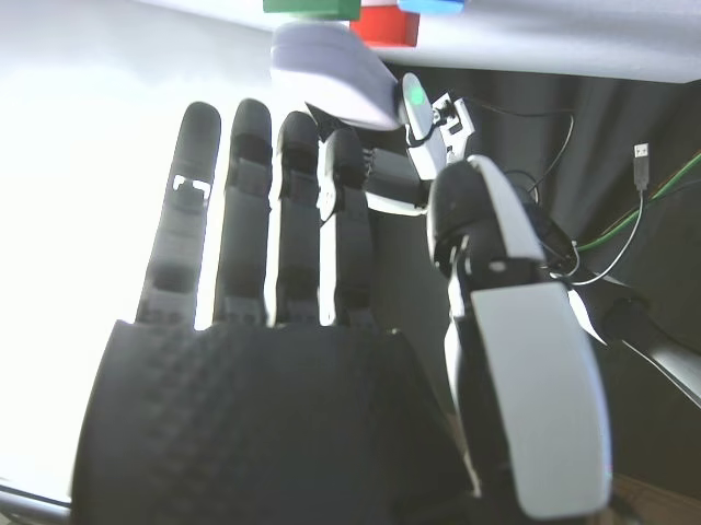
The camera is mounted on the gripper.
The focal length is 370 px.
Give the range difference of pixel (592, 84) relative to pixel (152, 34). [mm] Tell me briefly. Compared with pixel (152, 34), pixel (592, 84) is farther from the lens by 393 millimeters.
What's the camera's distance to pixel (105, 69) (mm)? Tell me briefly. Seen from the camera, pixel (105, 69) lies at a depth of 450 millimeters.
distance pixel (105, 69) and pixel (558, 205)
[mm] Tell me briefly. Taking depth into account, pixel (105, 69) and pixel (558, 205) are 1038 millimeters apart.
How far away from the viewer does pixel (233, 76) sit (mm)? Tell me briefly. Seen from the camera, pixel (233, 76) lies at a depth of 550 millimeters.
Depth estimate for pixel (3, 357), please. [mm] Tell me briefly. In camera coordinates, pixel (3, 357) has a depth of 486 millimeters.
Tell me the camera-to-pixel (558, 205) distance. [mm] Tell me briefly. Looking through the camera, pixel (558, 205) is about 1009 millimeters away.
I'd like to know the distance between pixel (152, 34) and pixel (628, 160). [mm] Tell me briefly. The straight-line distance between pixel (152, 34) and pixel (628, 160) is 1014 millimeters.
